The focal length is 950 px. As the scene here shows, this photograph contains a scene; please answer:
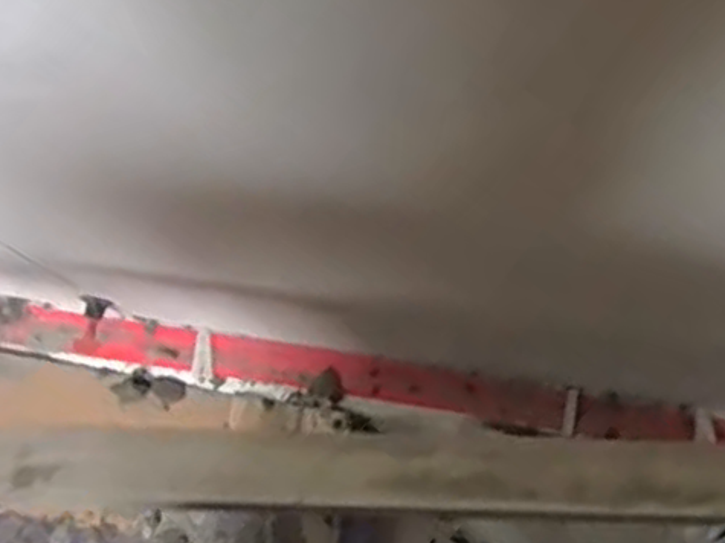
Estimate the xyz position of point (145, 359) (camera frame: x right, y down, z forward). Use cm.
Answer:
(-23.3, 9.5, 104.8)

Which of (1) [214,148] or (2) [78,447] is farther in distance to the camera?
(2) [78,447]

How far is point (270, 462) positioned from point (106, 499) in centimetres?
11.3

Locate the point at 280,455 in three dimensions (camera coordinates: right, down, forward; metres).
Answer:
(-0.056, 0.126, 0.657)

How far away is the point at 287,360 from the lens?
102.7cm

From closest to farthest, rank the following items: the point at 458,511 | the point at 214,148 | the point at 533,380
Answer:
the point at 214,148, the point at 458,511, the point at 533,380

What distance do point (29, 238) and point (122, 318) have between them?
13.41 inches

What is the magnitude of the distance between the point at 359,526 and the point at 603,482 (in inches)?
13.91

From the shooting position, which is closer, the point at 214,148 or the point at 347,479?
the point at 214,148

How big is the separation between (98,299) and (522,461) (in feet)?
1.692

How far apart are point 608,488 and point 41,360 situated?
65.8 cm

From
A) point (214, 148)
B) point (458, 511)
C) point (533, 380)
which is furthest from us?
point (533, 380)

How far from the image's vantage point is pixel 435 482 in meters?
0.639

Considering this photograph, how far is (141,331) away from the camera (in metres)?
1.052

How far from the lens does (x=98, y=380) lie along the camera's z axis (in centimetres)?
103.5

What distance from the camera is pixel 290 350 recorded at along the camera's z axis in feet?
3.378

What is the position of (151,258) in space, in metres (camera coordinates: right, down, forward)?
(-0.159, -0.010, 0.736)

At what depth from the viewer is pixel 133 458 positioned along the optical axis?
667mm

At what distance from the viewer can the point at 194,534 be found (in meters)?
0.995

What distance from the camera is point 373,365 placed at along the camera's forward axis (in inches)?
40.06

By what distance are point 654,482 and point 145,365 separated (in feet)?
1.971

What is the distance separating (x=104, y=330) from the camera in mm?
1049
